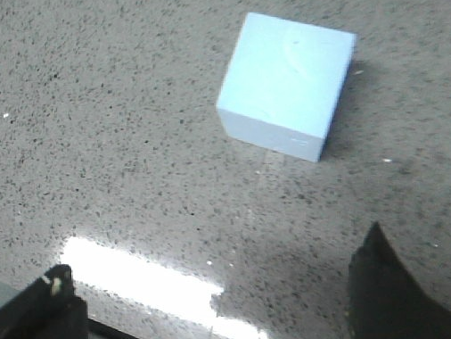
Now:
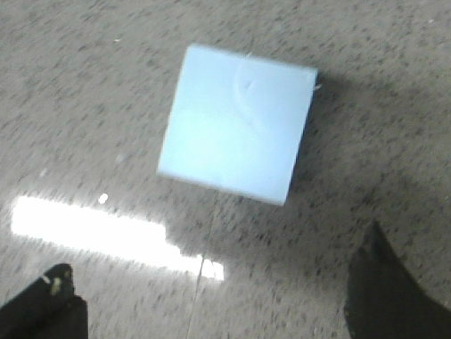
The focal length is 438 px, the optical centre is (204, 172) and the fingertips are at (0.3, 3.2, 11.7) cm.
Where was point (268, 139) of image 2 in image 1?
[310, 86]
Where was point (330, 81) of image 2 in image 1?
[370, 68]
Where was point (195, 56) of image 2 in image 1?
[253, 19]
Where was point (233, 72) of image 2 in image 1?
[284, 31]
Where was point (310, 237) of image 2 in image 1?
[349, 200]
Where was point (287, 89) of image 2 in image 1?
[328, 47]
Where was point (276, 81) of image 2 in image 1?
[320, 41]
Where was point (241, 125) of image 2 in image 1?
[288, 74]
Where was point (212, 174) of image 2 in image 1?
[261, 111]
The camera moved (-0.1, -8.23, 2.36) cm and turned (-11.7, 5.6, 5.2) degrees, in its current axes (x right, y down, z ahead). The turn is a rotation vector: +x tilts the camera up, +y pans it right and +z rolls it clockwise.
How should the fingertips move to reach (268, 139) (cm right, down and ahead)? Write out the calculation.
In image 1: (310, 86)
Lens distortion: small
Without the rotation = (310, 86) rotated by (11.7, -5.6, -5.2) degrees = (258, -18)
Disparity in y = -18 - 139 = -157 px
Pixels from centre = -18 - 172 = -190 px
Depth = (focal length * move down - pixels from centre * move ahead) / disparity = (438 * (-8.23) - (-190) * 2.36) / (-157) = (-3604.74 - (-448.4)) / (-157) = -3156.34 / (-157) = 20.1 cm
Right of the camera = (x - centre x) * depth / focal length = (268 - 204) * 20.1 / 438 = 2.9 cm
Down from the camera = (y - centre y) * depth / focal length = (139 - 172) * 20.1 / 438 = -1.5 cm
Offset = (right, down, depth) - fingertips = (2.9, -1.5, 20.1) - (0.3, 3.2, 11.7) = (2.6, -4.7, 8.4) cm
Between the fingers? no
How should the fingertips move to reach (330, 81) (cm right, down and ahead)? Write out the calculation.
In image 1: (370, 68)
Lens distortion: small
Without the rotation = (370, 68) rotated by (11.7, -5.6, -5.2) degrees = (319, -41)
Disparity in y = -41 - 81 = -122 px
Pixels from centre = -41 - 172 = -213 px
Depth = (focal length * move down - pixels from centre * move ahead) / disparity = (438 * (-8.23) - (-213) * 2.36) / (-122) = (-3604.74 - (-502.68)) / (-122) = -3102.06 / (-122) = 25.4 cm
Right of the camera = (x - centre x) * depth / focal length = (330 - 204) * 25.4 / 438 = 7.3 cm
Down from the camera = (y - centre y) * depth / focal length = (81 - 172) * 25.4 / 438 = -5.3 cm
Offset = (right, down, depth) - fingertips = (7.3, -5.3, 25.4) - (0.3, 3.2, 11.7) = (7.0, -8.5, 13.7) cm
Between the fingers? no
